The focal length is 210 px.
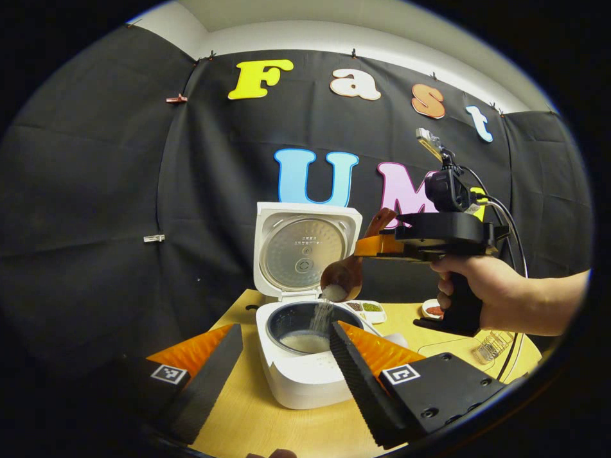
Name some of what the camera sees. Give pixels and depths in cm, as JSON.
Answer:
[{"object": "open rice cooker", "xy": [304, 358], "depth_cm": 23.6}]

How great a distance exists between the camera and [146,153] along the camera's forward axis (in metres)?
0.603

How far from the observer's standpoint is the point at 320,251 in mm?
467

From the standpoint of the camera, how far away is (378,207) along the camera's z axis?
79.6cm

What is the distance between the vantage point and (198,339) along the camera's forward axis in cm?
10.1

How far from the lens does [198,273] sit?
82.3 cm

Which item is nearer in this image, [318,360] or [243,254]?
[318,360]

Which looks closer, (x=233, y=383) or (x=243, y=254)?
(x=233, y=383)

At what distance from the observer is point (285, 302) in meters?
0.460

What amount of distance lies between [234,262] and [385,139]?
89.0 cm

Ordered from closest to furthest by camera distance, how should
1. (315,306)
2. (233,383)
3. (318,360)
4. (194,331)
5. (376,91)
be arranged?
1. (318,360)
2. (233,383)
3. (315,306)
4. (376,91)
5. (194,331)

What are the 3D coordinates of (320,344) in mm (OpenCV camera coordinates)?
(44, 314, 422)

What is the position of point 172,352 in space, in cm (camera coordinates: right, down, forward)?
(-7.3, 8.0, 7.7)

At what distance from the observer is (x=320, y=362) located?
227 mm

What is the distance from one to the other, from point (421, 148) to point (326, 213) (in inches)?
26.58

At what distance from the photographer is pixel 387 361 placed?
0.264 feet

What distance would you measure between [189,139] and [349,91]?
0.765 m

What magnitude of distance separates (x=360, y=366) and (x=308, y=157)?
31.34 inches
